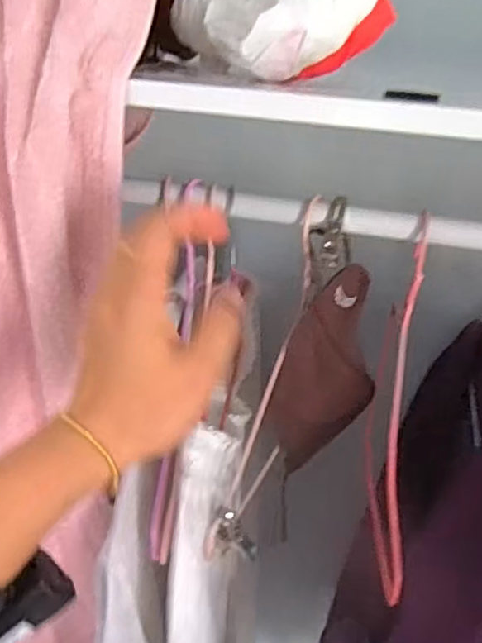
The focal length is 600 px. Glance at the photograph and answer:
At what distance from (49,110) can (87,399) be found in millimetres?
157

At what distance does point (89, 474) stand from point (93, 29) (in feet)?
0.759

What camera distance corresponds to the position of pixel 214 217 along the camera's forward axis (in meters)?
0.312

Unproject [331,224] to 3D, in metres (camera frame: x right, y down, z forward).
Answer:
(0.070, -0.073, 0.462)

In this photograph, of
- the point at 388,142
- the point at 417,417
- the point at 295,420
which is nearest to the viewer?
the point at 295,420

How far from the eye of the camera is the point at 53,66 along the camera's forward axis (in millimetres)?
323

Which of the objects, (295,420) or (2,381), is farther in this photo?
(295,420)

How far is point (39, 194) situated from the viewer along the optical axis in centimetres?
33.5

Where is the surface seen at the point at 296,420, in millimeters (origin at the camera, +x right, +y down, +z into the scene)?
(50, 89, 530)

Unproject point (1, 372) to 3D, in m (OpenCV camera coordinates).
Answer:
(-0.154, 0.033, 0.387)

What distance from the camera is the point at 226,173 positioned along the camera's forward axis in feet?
2.275

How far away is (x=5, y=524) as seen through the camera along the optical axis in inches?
10.02

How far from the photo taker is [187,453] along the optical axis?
1.295 feet

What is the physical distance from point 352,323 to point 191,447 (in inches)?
8.10

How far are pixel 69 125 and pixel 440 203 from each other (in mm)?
466

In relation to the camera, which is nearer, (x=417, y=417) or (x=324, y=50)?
(x=324, y=50)

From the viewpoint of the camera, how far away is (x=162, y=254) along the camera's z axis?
0.284 m

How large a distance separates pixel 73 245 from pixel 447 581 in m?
0.338

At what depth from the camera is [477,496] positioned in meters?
0.435

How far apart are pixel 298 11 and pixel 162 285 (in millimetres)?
176

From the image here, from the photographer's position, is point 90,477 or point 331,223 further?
point 331,223

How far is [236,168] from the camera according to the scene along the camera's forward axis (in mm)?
691

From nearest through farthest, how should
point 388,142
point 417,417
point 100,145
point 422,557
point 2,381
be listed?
point 100,145
point 2,381
point 422,557
point 388,142
point 417,417
